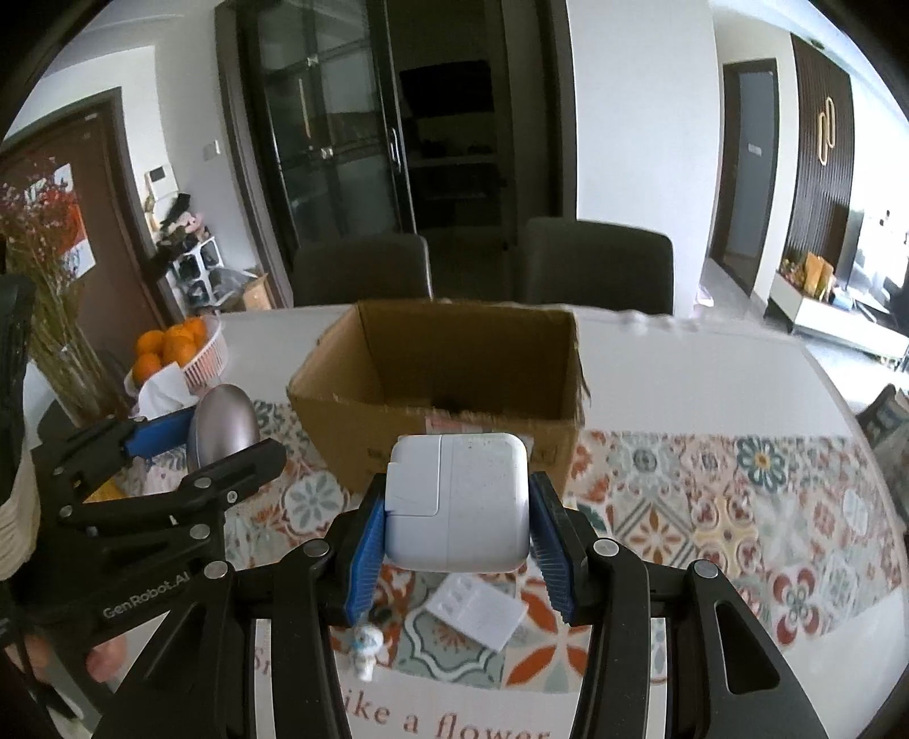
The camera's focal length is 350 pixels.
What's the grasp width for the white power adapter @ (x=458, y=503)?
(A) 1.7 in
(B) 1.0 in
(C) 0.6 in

(A) 1.7 in

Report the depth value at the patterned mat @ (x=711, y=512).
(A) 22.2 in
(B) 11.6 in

(B) 11.6 in

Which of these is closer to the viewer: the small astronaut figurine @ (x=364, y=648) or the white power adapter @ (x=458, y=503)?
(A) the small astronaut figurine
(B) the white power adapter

(B) the white power adapter

